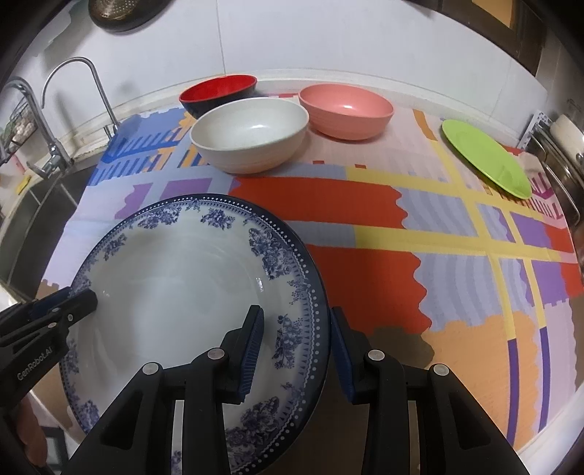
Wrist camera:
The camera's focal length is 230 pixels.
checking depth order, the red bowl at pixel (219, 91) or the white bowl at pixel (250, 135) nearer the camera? white bowl
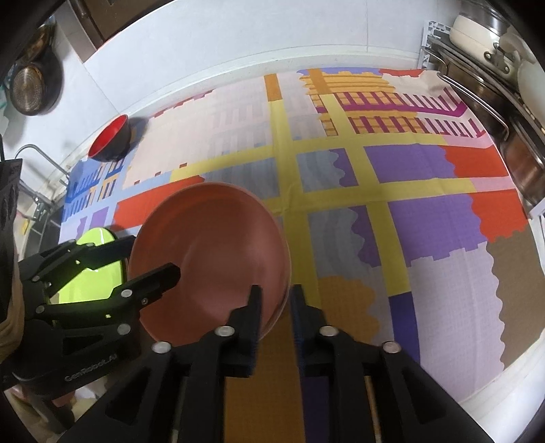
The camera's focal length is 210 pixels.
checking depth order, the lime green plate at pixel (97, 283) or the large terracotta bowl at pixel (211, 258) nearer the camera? large terracotta bowl
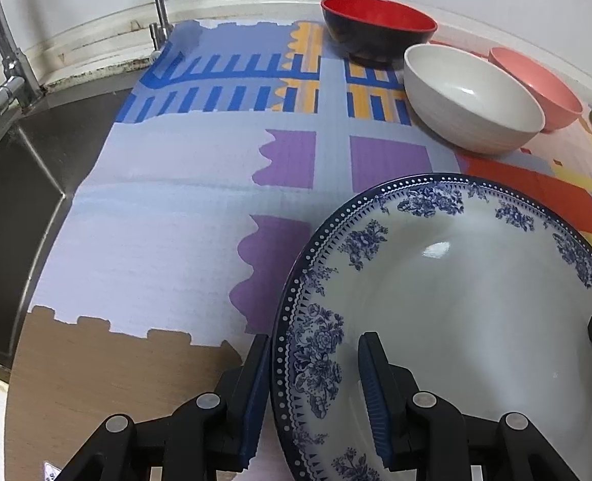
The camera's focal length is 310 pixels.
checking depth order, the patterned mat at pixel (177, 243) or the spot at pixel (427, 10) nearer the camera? patterned mat at pixel (177, 243)
